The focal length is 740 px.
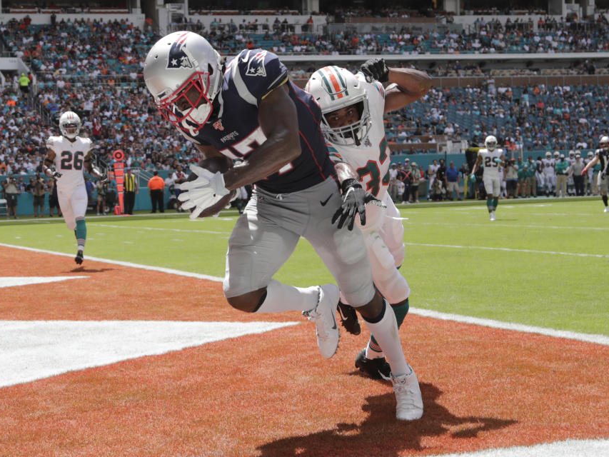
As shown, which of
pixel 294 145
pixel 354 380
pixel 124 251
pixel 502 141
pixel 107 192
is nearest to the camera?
pixel 294 145

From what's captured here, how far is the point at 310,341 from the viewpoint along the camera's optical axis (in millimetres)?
4783

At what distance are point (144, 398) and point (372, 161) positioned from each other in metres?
1.79

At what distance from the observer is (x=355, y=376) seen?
4.08 metres

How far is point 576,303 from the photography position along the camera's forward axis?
19.4 feet

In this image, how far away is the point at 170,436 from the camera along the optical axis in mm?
3073

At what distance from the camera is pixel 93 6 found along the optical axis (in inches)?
1790

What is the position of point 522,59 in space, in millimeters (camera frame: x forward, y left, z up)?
(48197, -14137, 10966)

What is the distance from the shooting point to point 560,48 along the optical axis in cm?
4869

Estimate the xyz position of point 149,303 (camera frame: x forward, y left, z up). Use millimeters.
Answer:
(6680, 1409, -678)

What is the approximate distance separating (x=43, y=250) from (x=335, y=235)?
10.5 m

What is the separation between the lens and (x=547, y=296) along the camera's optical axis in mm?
6300

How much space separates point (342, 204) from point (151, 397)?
1.36 m

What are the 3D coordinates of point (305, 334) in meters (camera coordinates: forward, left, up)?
(5.01, -0.01, -0.72)

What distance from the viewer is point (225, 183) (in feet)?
9.76

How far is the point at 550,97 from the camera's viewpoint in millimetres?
43293

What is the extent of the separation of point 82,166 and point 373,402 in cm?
823

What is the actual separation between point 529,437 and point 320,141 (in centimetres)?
162

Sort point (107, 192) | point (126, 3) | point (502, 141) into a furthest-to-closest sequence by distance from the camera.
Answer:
point (126, 3) → point (502, 141) → point (107, 192)

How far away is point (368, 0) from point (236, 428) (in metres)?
51.5

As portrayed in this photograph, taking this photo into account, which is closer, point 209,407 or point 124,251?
point 209,407

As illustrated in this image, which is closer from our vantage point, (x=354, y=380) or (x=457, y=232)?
(x=354, y=380)

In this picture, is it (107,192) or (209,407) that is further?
(107,192)
